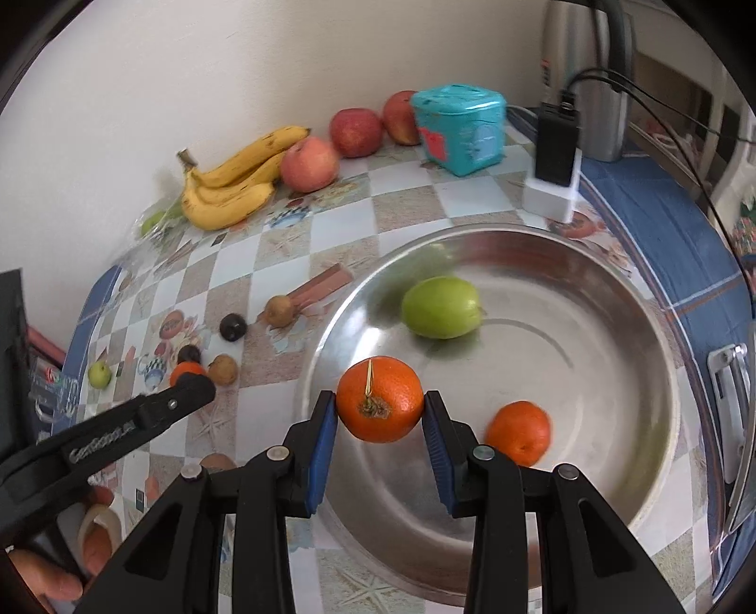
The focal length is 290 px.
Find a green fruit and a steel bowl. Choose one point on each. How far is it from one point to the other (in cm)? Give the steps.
Green fruit: at (440, 307), depth ≈ 16.7 cm
Steel bowl: at (590, 293), depth ≈ 16.0 cm
Difference across the image ≈ 11.1 cm
Depth difference = 16.7 − 16.0 = 0.7 cm
Distance = √(difference across the image² + depth difference²) = √(11.1² + 0.7²) = 11.1 cm
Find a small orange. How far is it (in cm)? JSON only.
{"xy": [518, 432], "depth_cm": 12.3}
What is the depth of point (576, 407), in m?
0.144
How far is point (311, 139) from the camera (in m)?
0.286
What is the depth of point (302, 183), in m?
0.303
